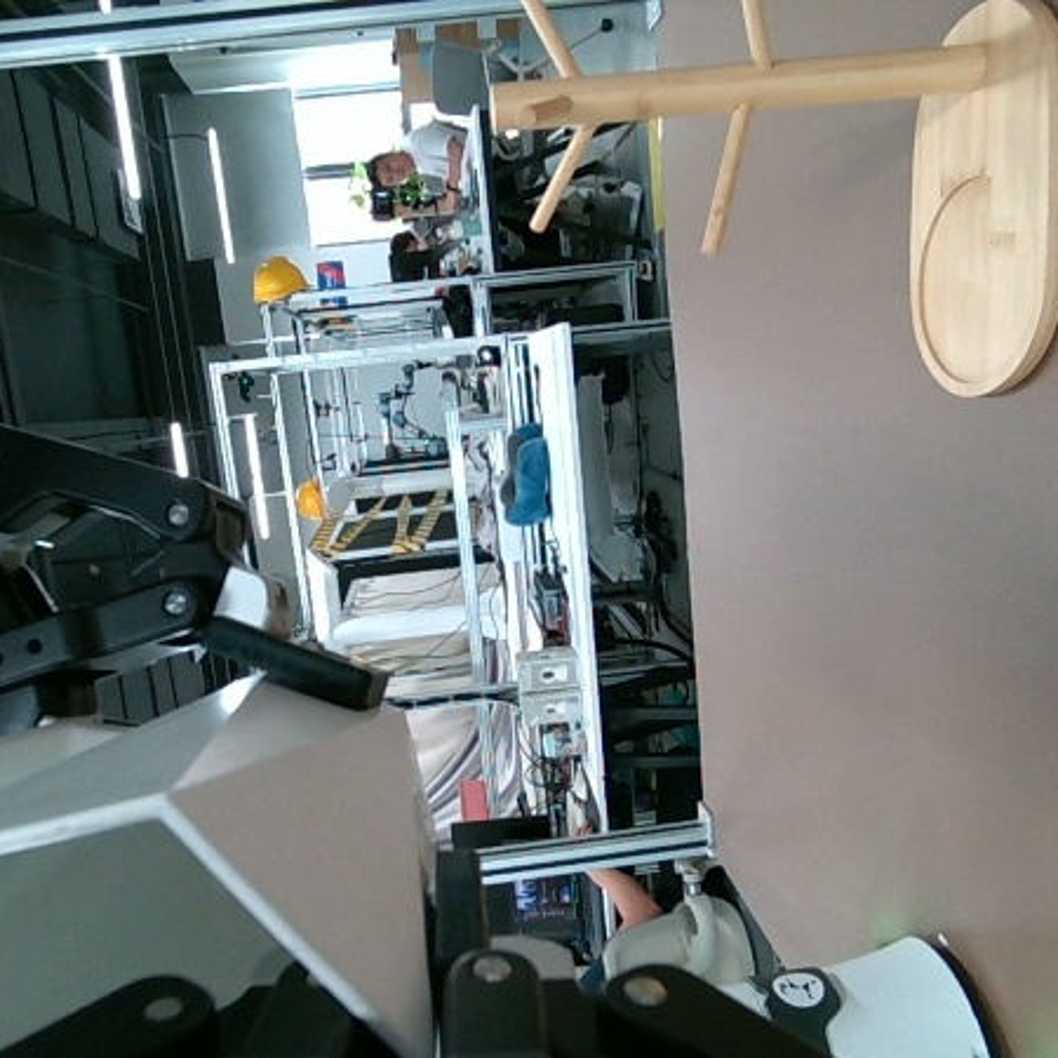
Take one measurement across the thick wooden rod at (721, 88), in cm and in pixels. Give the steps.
Real span ≈ 28.7 cm
Endpoints: (492, 109), (984, 66)
Span in the image = √((984 - 492)² + (109 - 66)²) = 494 px
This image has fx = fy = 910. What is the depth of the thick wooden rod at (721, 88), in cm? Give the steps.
Depth = focal length × real span / span in the image = 910 × 28.7 / 494 = 52.9 cm
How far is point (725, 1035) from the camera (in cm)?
10.2
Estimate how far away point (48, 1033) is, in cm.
10.4
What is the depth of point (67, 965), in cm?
14.7
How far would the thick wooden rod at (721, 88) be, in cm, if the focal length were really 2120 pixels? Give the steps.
Depth = focal length × real span / span in the image = 2120 × 28.7 / 494 = 123.2 cm
